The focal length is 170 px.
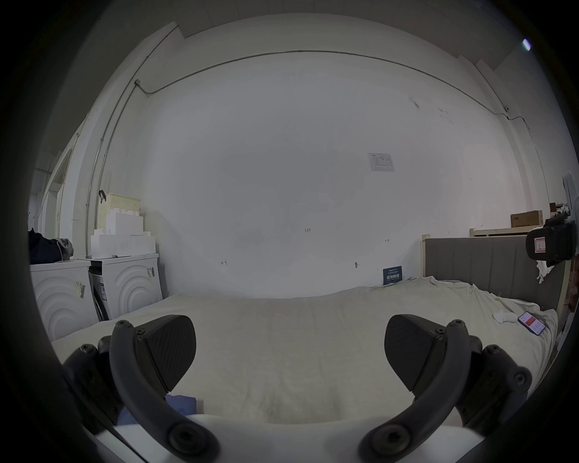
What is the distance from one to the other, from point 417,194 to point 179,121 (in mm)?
2446

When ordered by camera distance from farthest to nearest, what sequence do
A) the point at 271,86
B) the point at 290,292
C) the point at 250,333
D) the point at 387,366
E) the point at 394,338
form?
the point at 271,86 → the point at 290,292 → the point at 250,333 → the point at 387,366 → the point at 394,338

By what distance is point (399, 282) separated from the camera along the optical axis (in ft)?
3.54

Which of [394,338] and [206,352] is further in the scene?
[206,352]

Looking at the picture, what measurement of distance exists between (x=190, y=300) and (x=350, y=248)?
121.6 cm

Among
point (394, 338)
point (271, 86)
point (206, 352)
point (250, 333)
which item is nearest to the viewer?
point (394, 338)

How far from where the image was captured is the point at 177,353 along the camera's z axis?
61 mm

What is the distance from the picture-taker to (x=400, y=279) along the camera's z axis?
115.1 centimetres

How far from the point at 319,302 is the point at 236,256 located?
0.68m

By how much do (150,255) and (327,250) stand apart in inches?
54.47

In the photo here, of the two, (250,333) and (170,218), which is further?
(170,218)

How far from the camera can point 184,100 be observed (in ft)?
4.47

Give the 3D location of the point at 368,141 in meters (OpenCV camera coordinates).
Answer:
(0.667, -0.769, 1.216)

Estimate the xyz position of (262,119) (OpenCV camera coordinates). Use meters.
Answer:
(-0.241, -0.984, 1.279)

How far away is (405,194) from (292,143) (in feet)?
3.31

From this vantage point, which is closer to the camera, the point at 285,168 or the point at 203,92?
the point at 285,168

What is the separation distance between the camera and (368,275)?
1.17 m

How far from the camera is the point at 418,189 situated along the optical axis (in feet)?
3.86

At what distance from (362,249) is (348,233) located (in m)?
0.15

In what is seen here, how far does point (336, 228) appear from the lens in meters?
1.20

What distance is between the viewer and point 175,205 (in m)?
1.28

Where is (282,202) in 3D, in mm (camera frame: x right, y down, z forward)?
(-54, -216, 1231)

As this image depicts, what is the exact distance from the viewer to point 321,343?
1.759ft
